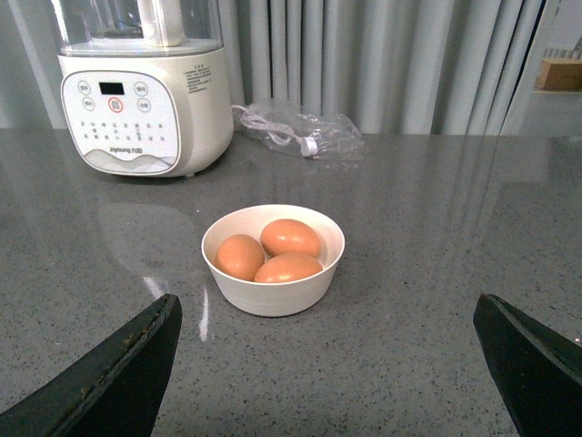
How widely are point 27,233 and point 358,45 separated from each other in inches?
23.32

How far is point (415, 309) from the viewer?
0.294m

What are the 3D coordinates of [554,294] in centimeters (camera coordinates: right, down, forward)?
(22.7, 6.2, 31.0)

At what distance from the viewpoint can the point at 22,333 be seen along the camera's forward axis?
27.5 centimetres

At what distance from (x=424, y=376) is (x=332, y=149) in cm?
41.6

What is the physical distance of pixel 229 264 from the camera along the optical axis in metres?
0.289

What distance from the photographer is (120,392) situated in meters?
0.074

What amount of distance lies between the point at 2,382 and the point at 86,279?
0.355 ft

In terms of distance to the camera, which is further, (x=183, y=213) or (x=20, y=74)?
(x=20, y=74)

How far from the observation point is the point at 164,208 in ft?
1.475

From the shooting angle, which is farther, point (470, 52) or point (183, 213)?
point (470, 52)

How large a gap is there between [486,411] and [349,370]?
8.5cm

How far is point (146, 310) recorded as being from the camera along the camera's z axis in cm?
9.0

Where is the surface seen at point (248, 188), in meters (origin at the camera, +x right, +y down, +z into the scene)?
(-0.059, -0.047, 0.499)

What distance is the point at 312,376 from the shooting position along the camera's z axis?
0.242m

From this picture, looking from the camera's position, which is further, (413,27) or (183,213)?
(413,27)

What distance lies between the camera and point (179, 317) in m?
0.103

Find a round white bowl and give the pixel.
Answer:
(273, 291)
